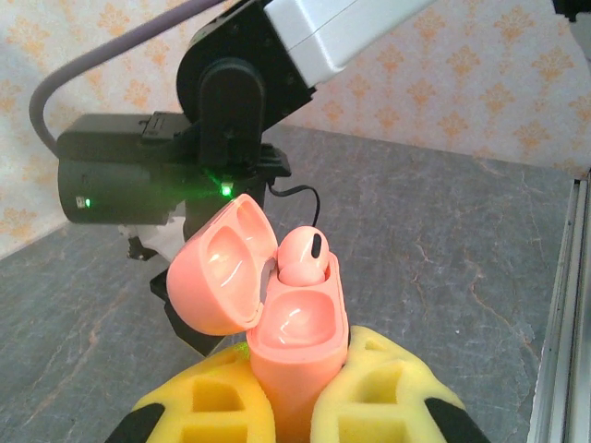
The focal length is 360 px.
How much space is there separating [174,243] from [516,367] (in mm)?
342

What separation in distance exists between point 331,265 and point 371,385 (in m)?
0.041

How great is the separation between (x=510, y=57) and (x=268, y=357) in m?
0.752

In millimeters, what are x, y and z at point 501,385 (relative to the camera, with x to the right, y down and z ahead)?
(194, 150, 331)

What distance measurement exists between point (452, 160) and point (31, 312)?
721mm

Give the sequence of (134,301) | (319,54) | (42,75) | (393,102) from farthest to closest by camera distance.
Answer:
(393,102) > (42,75) > (134,301) > (319,54)

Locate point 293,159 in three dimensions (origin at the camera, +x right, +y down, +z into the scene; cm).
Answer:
(0.4, -13.2, 76.0)

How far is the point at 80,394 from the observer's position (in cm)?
36.1

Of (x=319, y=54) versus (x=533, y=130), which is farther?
(x=533, y=130)

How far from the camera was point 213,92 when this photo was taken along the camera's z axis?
17.9cm

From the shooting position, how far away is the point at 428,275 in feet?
1.483

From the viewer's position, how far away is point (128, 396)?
1.167ft

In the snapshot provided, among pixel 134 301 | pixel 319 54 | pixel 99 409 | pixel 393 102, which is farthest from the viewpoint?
pixel 393 102

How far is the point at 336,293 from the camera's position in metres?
0.090

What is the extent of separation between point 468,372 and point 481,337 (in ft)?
0.155

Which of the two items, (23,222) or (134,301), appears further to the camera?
(23,222)

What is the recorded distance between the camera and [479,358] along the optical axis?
0.354 metres

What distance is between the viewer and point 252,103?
0.606 feet

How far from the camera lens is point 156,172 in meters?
0.221

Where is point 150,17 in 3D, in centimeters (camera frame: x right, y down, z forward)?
(-26.6, -38.7, 67.8)

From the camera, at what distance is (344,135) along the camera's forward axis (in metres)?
0.836

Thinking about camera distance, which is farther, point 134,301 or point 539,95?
point 539,95

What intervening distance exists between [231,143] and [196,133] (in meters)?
0.024
